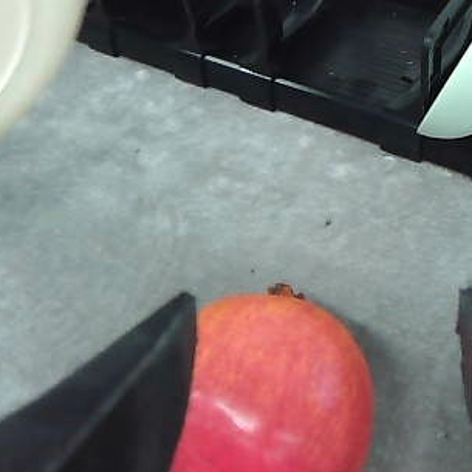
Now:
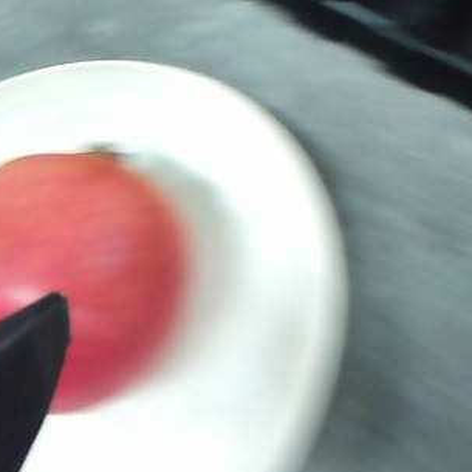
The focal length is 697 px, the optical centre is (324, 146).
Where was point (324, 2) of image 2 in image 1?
[195, 57]
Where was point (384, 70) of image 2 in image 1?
[240, 101]
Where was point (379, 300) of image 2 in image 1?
[237, 242]
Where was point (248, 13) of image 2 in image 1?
[145, 77]
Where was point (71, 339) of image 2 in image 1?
on the gripper
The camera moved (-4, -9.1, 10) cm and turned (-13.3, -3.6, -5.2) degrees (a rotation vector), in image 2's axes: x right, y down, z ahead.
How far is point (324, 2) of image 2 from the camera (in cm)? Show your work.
Same point in image 1: (195, 57)
Lens distortion: small
Corrected for the turn = (195, 57) rotated by (13.3, 3.6, 5.2) degrees = (250, -124)
Parallax in y = -124 - 2 = -126 px
Pixels from centre = -124 - 146 = -270 px
Depth = (focal length * move down - pixels from centre * move ahead) / parallax = (697 * (-9.1) - (-270) * 10) / (-126) = (-6342.7 - (-2700)) / (-126) = -3642.7 / (-126) = 28.9 cm
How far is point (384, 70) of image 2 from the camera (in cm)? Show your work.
Same point in image 1: (240, 101)
Lens distortion: small
Corrected for the turn = (240, 101) rotated by (13.3, 3.6, 5.2) degrees = (294, -72)
Parallax in y = -72 - 70 = -142 px
Pixels from centre = -72 - 146 = -218 px
Depth = (focal length * move down - pixels from centre * move ahead) / parallax = (697 * (-9.1) - (-218) * 10) / (-142) = (-6342.7 - (-2180)) / (-142) = -4162.7 / (-142) = 29.3 cm
